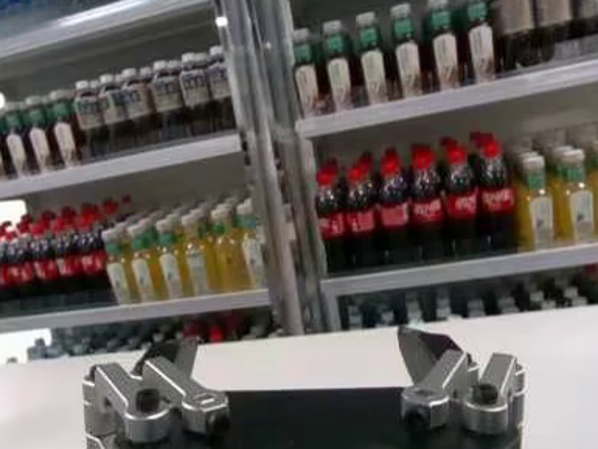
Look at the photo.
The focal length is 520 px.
Tell which is farther away: the spot at (239, 121) or the spot at (93, 123).
the spot at (93, 123)
the spot at (572, 34) further than 20 in from cam
yes
Could you check which is nearer to the camera, the spot at (587, 58) or the spot at (544, 288)?
the spot at (587, 58)
Check whether the distance from the camera to the spot at (443, 224) is below 80 in.
yes
Can you tell how far the spot at (567, 263) is from the camera (inches)?
about 41.5 in
